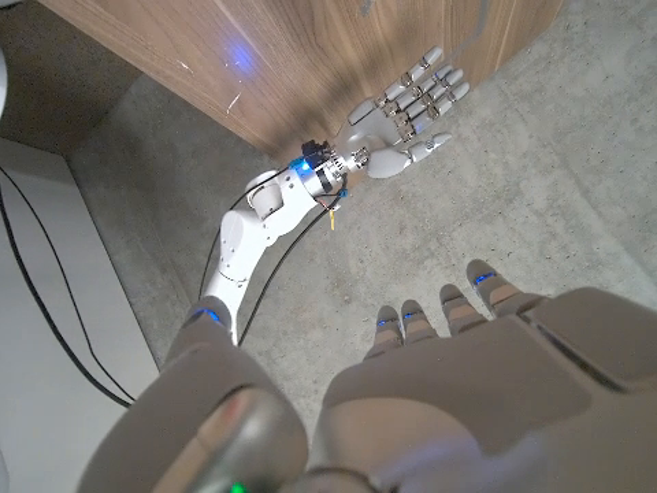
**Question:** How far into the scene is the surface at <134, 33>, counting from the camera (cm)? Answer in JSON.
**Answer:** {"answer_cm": 33.2}

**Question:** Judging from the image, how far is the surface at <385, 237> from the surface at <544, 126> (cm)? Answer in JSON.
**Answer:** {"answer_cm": 50.8}

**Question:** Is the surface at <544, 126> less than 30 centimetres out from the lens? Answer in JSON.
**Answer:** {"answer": false}

